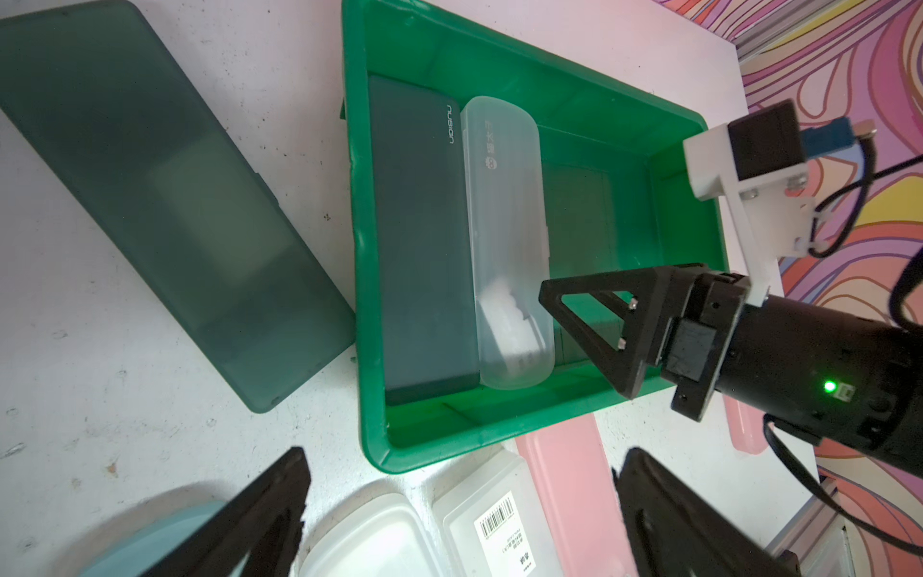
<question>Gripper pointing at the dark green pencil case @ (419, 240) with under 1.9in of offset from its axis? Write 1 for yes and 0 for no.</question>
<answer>1</answer>
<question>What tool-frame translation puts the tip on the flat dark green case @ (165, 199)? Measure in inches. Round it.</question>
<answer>Left: 6in, up: 2in and forward: 4in.</answer>
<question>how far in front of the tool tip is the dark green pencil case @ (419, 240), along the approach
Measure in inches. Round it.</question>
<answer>5in.</answer>
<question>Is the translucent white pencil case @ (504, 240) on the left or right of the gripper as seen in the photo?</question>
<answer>Right.</answer>
